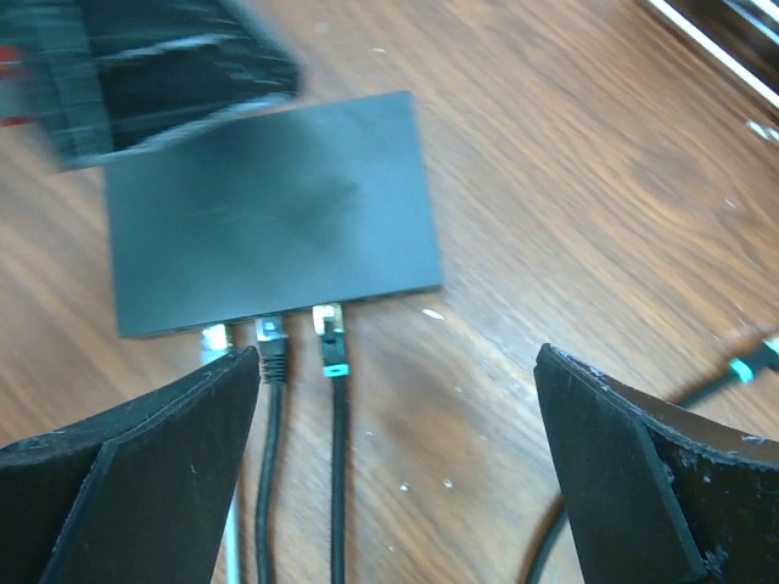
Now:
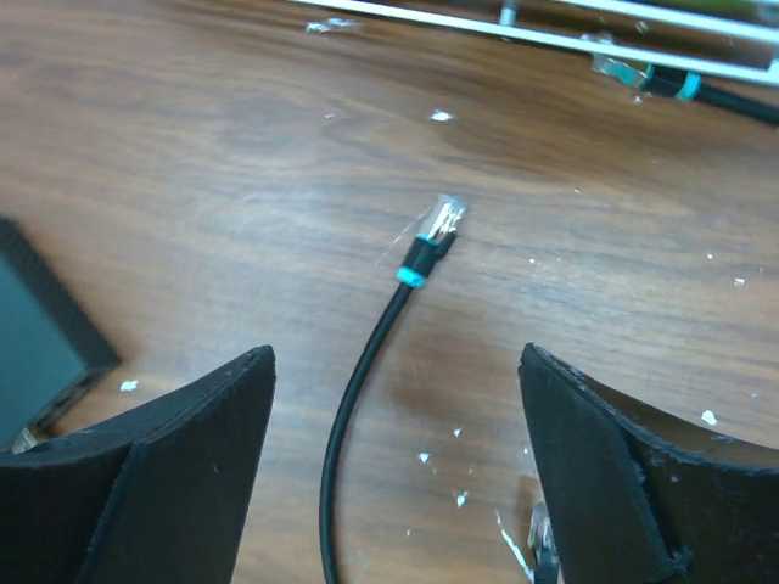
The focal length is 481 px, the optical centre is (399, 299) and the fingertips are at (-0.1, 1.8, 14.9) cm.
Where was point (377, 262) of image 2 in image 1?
[706, 341]
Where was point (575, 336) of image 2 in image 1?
out of view
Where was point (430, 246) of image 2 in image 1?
[774, 356]
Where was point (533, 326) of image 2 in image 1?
out of view
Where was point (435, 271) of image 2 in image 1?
[762, 378]
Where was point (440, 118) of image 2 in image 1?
out of view
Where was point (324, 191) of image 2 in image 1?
[690, 258]
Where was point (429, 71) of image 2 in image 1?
out of view
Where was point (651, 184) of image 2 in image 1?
out of view
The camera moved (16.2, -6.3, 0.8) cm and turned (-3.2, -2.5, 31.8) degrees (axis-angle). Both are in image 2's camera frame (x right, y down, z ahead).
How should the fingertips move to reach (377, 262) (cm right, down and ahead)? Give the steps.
Match in image 1: (706, 341)
Lens distortion: small
Without the rotation = (706, 341) rotated by (3.2, 2.5, -31.8) degrees = (705, 137)
Shift in x = 705 - 377 = 328 px
Pixels from centre = 705 - 399 = 306 px
Depth = (focal length * move right - pixels from centre * move ahead) / shift = (481 * 16.2 - 306 * 0.8) / 328 = (7792.2 - 244.8) / 328 = 7547.4 / 328 = 23.0 cm
Right of the camera = (x - centre x) * depth / focal length = (377 - 399) * 23.0 / 481 = -1.1 cm
Down from the camera = (y - centre y) * depth / focal length = (262 - 299) * 23.0 / 481 = -1.8 cm
Offset = (right, down, depth) - fingertips = (-1.1, -1.8, 23.0) - (-0.1, 1.8, 14.9) = (-1.0, -3.6, 8.1) cm
Between the fingers? no
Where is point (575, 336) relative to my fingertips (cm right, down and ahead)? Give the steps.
Match in image 1: out of view, so can't triangulate
Depth ≈ 21.6 cm
Right of the camera = (x - centre x) * depth / focal length = (575 - 399) * 21.6 / 481 = 7.9 cm
Down from the camera = (y - centre y) * depth / focal length = (336 - 299) * 21.6 / 481 = 1.7 cm
Offset = (right, down, depth) - fingertips = (7.9, 1.7, 21.6) - (-0.1, 1.8, 14.9) = (8.0, -0.1, 6.7) cm
Between the fingers? no
